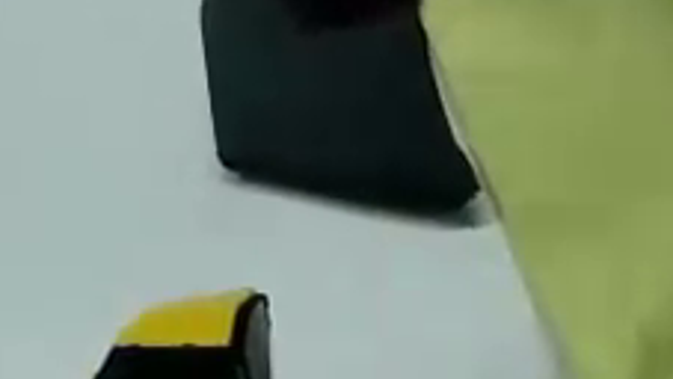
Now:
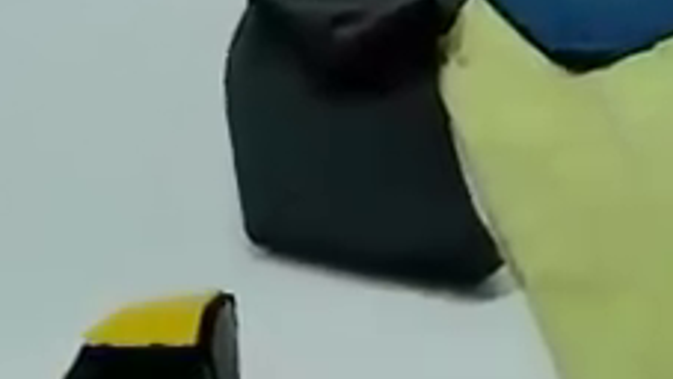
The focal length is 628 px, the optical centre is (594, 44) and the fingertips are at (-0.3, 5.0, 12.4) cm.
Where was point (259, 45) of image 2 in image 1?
out of view
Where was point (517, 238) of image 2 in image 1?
[495, 166]
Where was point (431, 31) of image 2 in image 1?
out of view
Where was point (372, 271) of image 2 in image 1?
[346, 196]
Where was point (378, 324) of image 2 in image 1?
[353, 252]
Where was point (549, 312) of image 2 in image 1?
[527, 242]
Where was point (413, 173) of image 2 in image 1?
[390, 100]
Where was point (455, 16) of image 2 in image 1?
out of view
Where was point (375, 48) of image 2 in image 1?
out of view
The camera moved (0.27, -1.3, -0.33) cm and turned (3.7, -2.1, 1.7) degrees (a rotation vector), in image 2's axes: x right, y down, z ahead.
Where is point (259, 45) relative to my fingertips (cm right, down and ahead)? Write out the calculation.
Match in image 1: out of view, so can't triangulate
Depth ≈ 29.8 cm
Right of the camera ≈ -17.7 cm
Down from the camera ≈ 0.1 cm
Offset = (right, down, depth) - fingertips = (-17.7, 0.1, 29.8) - (-0.3, 5.0, 12.4) = (-17.4, -4.9, 17.4) cm
Is that point where the fingertips would close? no
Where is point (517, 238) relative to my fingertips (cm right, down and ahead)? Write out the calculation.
Match in image 1: (495, 166)
Lens distortion: too large to triangulate
Depth ≈ 23.1 cm
Right of the camera ≈ -3.0 cm
Down from the camera ≈ 7.4 cm
Offset = (right, down, depth) - fingertips = (-3.0, 7.4, 23.1) - (-0.3, 5.0, 12.4) = (-2.7, 2.4, 10.7) cm
Is that point where the fingertips would close? no
